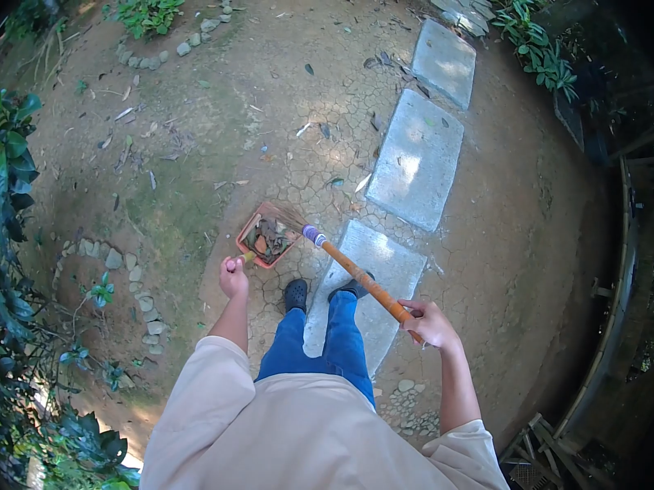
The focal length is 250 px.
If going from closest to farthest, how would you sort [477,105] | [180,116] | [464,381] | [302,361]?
[464,381] → [302,361] → [180,116] → [477,105]

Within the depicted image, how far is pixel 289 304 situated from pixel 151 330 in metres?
0.872

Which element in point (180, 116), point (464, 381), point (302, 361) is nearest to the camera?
point (464, 381)

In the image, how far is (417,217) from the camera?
1412 mm

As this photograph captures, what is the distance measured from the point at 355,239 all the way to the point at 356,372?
807 millimetres

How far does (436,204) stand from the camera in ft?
4.661

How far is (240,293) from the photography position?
0.555 meters

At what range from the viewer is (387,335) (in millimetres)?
1409

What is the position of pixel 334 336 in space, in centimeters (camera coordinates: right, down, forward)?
(2.8, 32.6, 85.4)

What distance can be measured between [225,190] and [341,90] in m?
0.926

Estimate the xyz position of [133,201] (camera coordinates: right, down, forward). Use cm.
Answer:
(-113.7, -26.8, 114.2)

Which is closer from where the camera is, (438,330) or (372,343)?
(438,330)

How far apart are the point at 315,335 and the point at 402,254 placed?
26.37 inches

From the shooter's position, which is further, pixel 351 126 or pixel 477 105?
pixel 477 105

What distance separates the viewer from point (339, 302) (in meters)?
1.189

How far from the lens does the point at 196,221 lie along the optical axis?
3.960 feet

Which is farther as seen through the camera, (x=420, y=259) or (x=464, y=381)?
(x=420, y=259)

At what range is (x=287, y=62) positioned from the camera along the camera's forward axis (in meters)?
1.285

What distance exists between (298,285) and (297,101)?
1061 mm

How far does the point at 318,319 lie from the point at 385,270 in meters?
0.457

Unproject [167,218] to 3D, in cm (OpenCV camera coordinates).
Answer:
(-87.2, -15.4, 118.0)

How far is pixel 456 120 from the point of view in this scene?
4.868 ft

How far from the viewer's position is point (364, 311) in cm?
136.8
